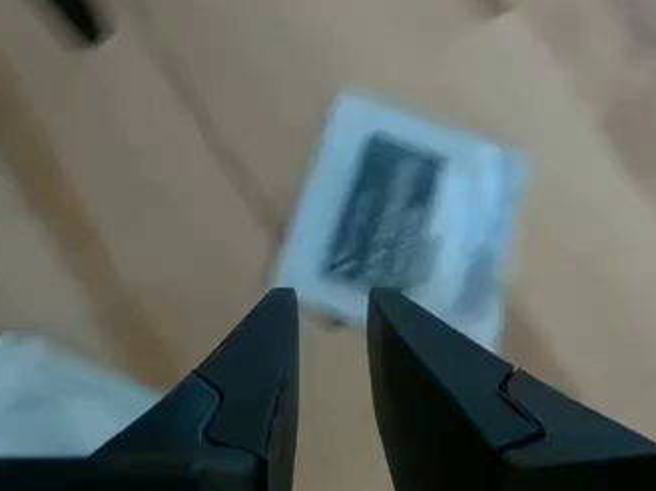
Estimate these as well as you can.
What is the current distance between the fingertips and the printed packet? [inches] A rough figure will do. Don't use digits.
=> Two inches.
